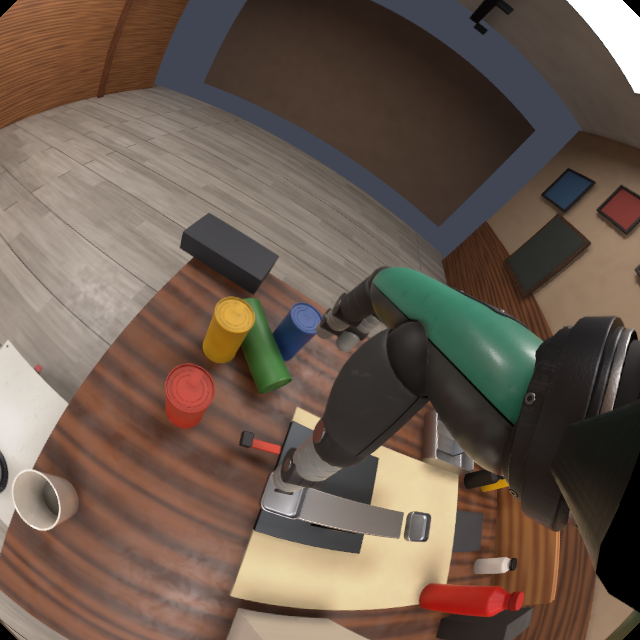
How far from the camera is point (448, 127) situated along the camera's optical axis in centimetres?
373.8

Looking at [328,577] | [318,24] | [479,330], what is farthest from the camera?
[318,24]

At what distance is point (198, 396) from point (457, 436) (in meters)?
0.289

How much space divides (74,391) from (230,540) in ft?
3.306

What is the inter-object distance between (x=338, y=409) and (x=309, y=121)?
5891 millimetres

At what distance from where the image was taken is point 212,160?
84.68 inches

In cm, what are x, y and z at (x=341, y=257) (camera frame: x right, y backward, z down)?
(18.9, -228.8, -55.0)

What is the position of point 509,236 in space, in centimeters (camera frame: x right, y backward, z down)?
(237.4, -262.2, -104.6)

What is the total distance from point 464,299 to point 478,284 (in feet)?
10.866

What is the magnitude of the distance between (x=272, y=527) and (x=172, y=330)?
1.183ft

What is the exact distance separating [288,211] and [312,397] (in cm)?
213.2

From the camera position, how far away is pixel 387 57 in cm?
306.5

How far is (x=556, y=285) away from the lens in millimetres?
1717

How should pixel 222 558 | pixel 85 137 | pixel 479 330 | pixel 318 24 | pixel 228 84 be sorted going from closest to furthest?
pixel 479 330, pixel 222 558, pixel 85 137, pixel 318 24, pixel 228 84

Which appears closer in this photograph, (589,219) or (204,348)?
(204,348)

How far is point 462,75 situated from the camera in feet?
9.480

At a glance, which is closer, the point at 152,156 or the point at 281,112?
the point at 152,156

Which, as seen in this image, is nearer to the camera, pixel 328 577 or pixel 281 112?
pixel 328 577

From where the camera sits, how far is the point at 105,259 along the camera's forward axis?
43.51 inches

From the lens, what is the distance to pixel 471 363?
68 millimetres

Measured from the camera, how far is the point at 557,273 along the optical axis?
174.6 cm

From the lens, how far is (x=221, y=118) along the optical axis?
2.931 meters

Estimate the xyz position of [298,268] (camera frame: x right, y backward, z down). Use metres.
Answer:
(-0.156, -1.897, -0.374)
